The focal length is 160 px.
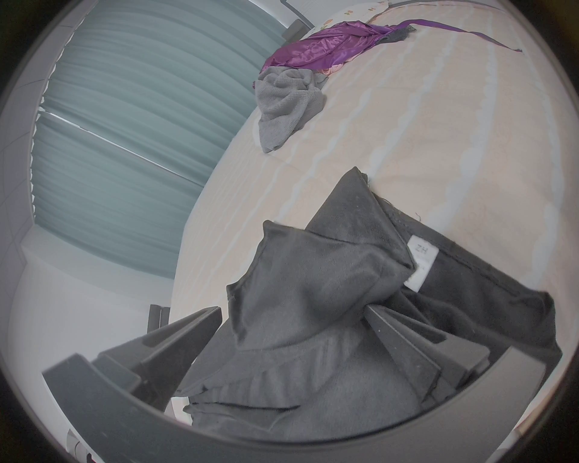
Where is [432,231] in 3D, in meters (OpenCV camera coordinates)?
(0.095, 0.000, 0.081)

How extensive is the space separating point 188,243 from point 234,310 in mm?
733

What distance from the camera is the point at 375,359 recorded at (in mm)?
71

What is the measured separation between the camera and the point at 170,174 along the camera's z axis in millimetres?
1164

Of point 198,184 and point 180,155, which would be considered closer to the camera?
point 180,155

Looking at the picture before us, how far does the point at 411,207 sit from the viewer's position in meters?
0.097

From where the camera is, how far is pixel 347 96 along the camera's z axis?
7.81 inches

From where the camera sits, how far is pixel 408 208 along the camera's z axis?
0.325ft

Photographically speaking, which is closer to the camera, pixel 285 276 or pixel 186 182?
pixel 285 276

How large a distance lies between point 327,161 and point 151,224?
1.930m

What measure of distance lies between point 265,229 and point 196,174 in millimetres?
1449

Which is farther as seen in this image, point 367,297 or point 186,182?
point 186,182

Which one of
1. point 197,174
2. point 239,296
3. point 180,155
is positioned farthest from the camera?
point 197,174

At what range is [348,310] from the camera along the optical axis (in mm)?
93

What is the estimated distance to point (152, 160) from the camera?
40.11 inches

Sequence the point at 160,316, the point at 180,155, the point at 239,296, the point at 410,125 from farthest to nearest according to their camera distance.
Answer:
1. the point at 160,316
2. the point at 180,155
3. the point at 239,296
4. the point at 410,125

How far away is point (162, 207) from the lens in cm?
130.9

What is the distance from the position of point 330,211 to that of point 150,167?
165.6 cm

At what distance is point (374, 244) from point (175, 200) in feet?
5.707

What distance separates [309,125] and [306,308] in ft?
0.921

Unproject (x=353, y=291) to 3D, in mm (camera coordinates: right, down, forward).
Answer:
(43, 40, 94)

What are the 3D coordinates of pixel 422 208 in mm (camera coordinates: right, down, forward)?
(97, -17, 91)

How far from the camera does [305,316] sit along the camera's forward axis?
0.116 meters
